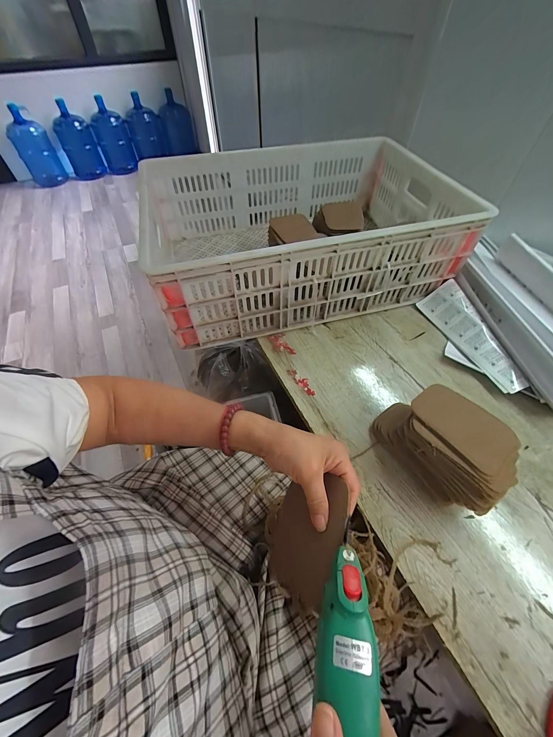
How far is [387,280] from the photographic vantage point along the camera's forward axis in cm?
55.5

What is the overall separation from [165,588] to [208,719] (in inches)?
3.33

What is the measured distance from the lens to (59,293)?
1.640 meters

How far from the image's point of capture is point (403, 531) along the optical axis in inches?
14.50

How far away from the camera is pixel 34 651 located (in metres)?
0.138

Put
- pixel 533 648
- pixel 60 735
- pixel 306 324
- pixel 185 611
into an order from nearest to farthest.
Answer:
pixel 60 735 < pixel 185 611 < pixel 533 648 < pixel 306 324

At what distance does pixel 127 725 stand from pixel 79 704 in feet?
0.115

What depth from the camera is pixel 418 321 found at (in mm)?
606

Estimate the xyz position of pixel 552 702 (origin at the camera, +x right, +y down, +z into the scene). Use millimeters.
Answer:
(274, 332, 281)

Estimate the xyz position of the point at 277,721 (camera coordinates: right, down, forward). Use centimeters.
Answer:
(0.1, 35.3, 28.3)

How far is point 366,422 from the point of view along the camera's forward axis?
1.520 feet

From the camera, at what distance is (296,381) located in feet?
1.681

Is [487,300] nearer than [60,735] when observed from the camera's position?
No

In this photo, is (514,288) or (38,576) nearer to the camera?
(38,576)

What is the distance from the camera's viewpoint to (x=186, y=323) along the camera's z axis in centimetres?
49.1

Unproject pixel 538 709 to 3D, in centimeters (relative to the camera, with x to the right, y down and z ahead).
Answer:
(25.9, 33.6, 27.9)

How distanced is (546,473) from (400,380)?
23.8 cm

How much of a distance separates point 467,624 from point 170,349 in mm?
1283

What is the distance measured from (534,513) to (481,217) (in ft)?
1.553

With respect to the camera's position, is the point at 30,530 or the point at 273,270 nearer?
the point at 30,530

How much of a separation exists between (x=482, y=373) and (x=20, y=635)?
631 mm

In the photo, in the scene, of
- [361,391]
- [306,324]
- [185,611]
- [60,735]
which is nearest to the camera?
[60,735]

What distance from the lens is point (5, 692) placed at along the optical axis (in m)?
0.126
